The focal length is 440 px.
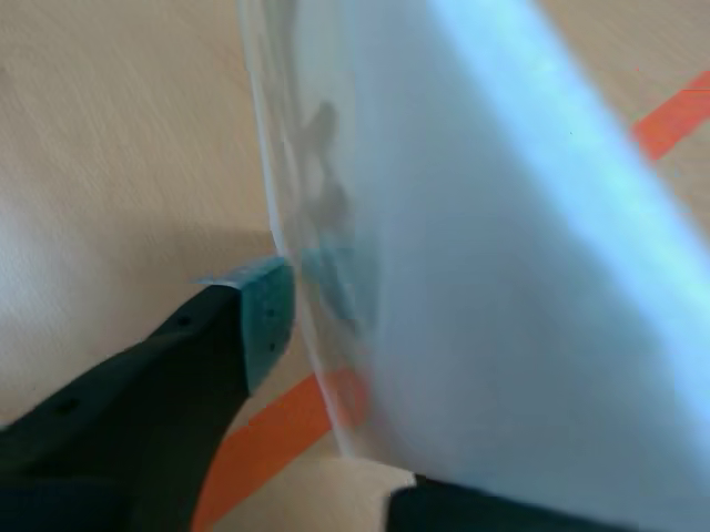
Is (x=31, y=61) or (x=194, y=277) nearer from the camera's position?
(x=194, y=277)

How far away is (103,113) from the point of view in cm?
20.8

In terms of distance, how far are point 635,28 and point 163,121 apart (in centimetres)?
27.8

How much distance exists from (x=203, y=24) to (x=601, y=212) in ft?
0.74

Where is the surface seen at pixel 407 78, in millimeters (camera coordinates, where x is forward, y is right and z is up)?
(200, 21, 86)

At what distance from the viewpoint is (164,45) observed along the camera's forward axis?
9.01 inches

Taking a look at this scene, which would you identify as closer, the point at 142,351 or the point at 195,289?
the point at 142,351

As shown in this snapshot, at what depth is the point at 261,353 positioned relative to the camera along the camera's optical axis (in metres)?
0.11

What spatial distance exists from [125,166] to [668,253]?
23.6 cm

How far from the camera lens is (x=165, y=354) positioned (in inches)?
2.90

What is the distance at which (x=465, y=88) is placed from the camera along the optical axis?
0.20 metres

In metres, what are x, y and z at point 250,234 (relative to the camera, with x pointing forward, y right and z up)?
(0.187, -0.048, 0.013)

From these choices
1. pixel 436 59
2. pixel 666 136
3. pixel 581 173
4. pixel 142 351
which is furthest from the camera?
pixel 666 136

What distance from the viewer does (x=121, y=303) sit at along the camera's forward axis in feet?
0.56

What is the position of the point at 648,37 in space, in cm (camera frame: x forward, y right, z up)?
(25.9, 17.3, 13.7)

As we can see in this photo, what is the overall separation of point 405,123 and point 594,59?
14.0 cm

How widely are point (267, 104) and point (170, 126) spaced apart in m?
0.05

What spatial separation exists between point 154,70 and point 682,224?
0.27m

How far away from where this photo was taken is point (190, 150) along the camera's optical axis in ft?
0.67

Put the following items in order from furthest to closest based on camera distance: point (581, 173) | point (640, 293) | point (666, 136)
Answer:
point (666, 136) > point (581, 173) > point (640, 293)

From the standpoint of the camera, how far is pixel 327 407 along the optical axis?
15.6cm

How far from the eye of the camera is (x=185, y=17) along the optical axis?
23.9cm

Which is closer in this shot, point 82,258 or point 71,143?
point 82,258
